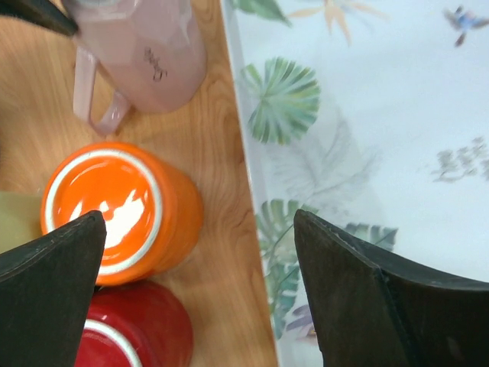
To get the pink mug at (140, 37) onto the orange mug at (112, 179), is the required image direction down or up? down
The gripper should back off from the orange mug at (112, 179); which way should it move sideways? right
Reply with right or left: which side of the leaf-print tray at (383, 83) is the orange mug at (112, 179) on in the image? left
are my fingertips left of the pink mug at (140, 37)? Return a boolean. false
